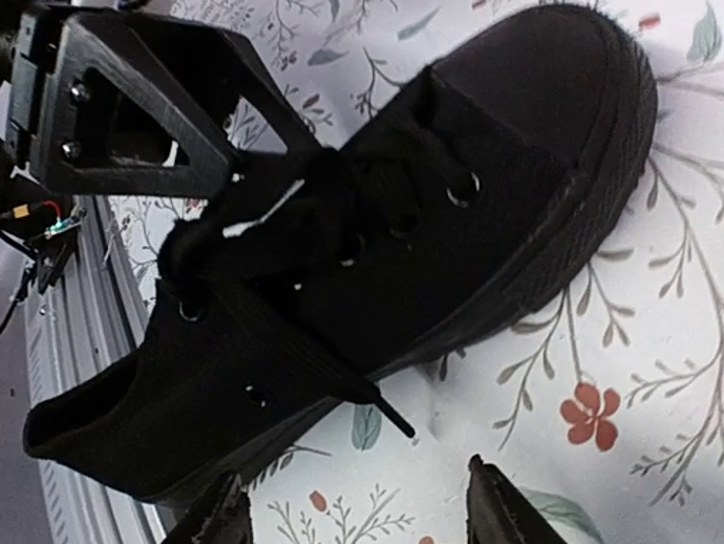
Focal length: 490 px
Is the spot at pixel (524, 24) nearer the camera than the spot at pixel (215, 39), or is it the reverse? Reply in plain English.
In the comparison between the spot at pixel (524, 24) and the spot at pixel (215, 39), the closer to the camera is the spot at pixel (524, 24).
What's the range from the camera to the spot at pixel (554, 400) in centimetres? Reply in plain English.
From where the picture was taken, the spot at pixel (554, 400) is about 12.5 cm away.
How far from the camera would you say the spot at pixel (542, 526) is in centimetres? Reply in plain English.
As far as I can tell, the spot at pixel (542, 526) is 7.0 cm from the camera.
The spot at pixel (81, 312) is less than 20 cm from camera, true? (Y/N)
N
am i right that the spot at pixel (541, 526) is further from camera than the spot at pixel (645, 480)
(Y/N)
N
